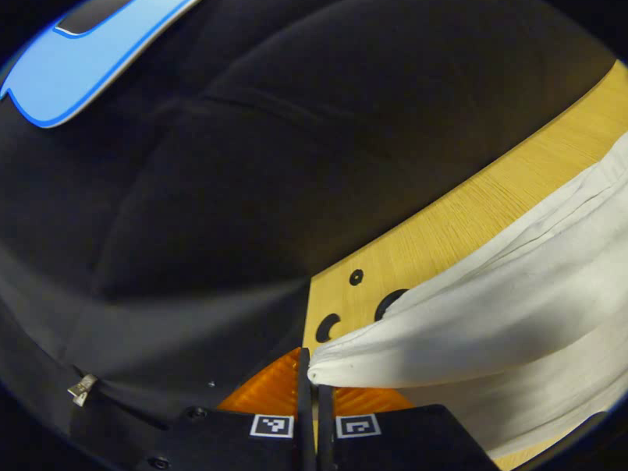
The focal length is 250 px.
extra camera distance pixel [275, 288] compared to pixel [190, 115] = 0.208 meters
depth to pixel [218, 295] = 0.339 meters
distance camera to pixel [178, 251] = 0.271 meters
farther object (pixel [480, 201] | pixel [250, 76]) = Pixel [480, 201]
range to pixel [459, 271] = 0.195 meters
